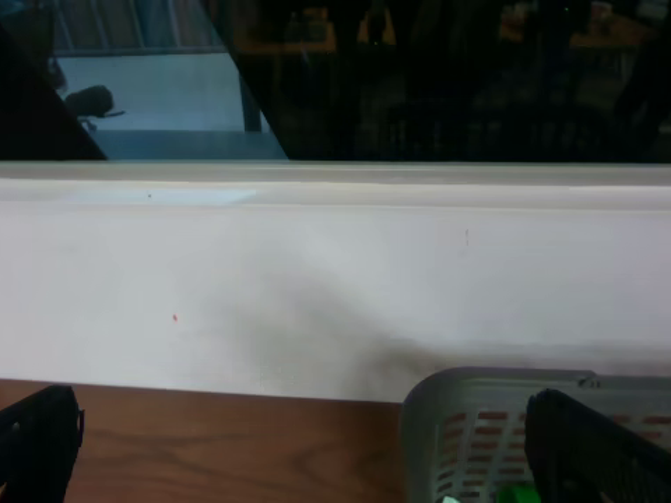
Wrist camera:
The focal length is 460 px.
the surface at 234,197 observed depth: 488 mm.
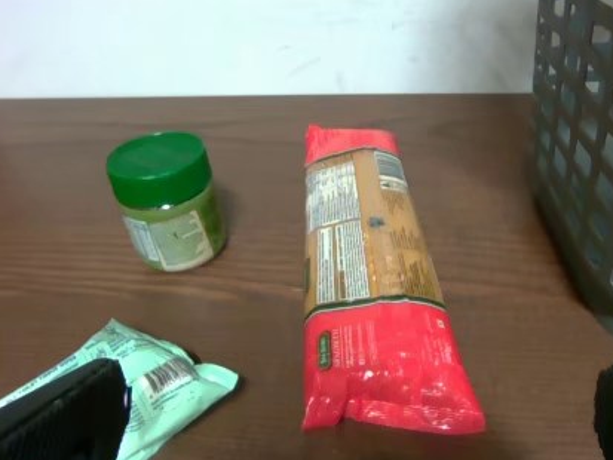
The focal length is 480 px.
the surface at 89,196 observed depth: 465 mm.
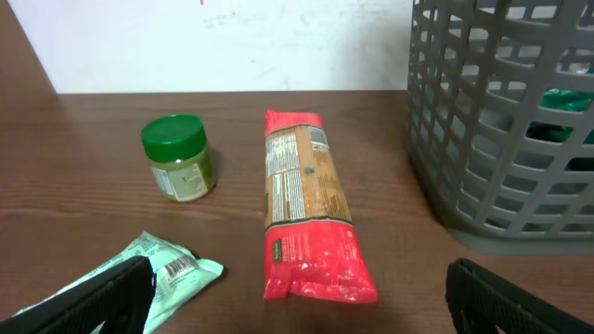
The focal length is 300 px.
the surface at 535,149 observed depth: 199 mm.
